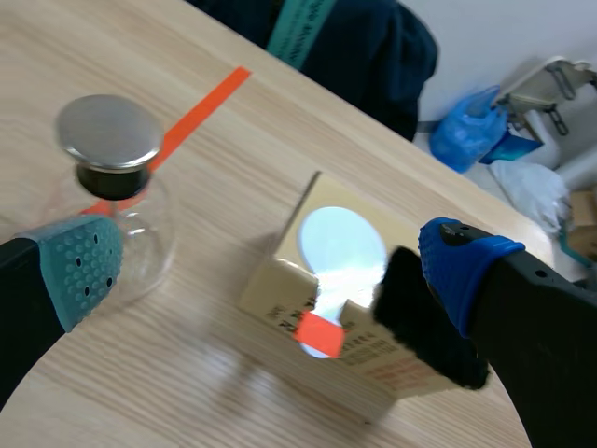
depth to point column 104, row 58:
0.407 meters.
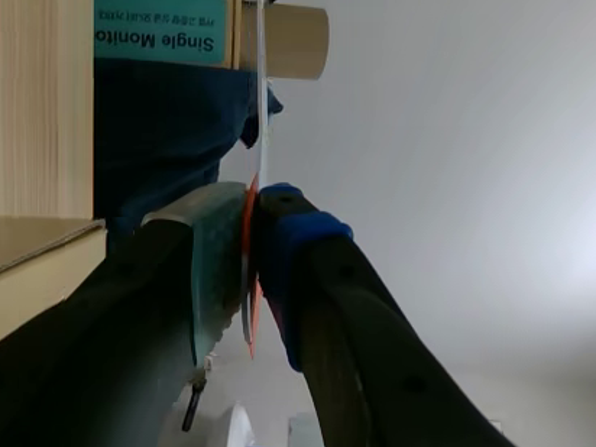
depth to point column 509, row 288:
1.777 meters.
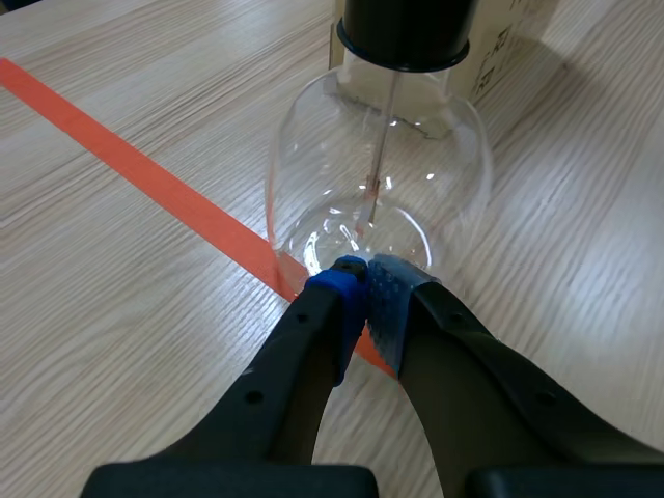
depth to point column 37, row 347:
0.179 meters.
